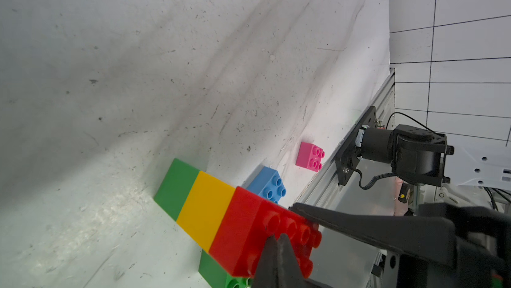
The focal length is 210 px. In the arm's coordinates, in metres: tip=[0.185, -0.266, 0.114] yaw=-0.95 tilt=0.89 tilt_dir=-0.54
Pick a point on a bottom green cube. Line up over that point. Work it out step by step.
Bottom green cube: pixel (226, 284)
Going straight down, the gripper lands at: (268, 243)
Error right in the picture ≈ 0.022 m, after correcting for the viewing angle (in raw pixels, the point is left of the landing spot)
Error up in the picture ≈ -0.076 m
Picture right, in the arm's axes = (cos(yaw), sin(yaw)) = (cos(-0.95), sin(-0.95)) = (0.582, -0.813)
Picture up, in the arm's axes = (-sin(yaw), cos(yaw)) = (0.813, 0.582)
Move = error right * picture right + error up * picture up = 0.022 * (0.582, -0.813) + (-0.076) * (0.813, 0.582) = (-0.049, -0.062) m
Target = tip + move = (0.185, -0.266) + (-0.049, -0.062) = (0.136, -0.328) m
Distance to move = sqrt((-0.049)^2 + (-0.062)^2) = 0.079 m
Already lined up (within 0.02 m)? 0.079 >= 0.02, so no
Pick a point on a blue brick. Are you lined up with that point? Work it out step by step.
Blue brick: pixel (267, 185)
Going straight down, the gripper lands at: (268, 243)
Error right in the picture ≈ 0.090 m
Error up in the picture ≈ -0.026 m, after correcting for the viewing angle (in raw pixels, the point is above the landing spot)
Picture right, in the arm's axes = (cos(yaw), sin(yaw)) = (cos(-0.95), sin(-0.95)) = (0.582, -0.813)
Picture up, in the arm's axes = (-sin(yaw), cos(yaw)) = (0.813, 0.582)
Move = error right * picture right + error up * picture up = 0.090 * (0.582, -0.813) + (-0.026) * (0.813, 0.582) = (0.031, -0.088) m
Target = tip + move = (0.185, -0.266) + (0.031, -0.088) = (0.216, -0.354) m
Distance to move = sqrt(0.031^2 + (-0.088)^2) = 0.093 m
Lined up (within 0.02 m)? 0.093 >= 0.02, so no
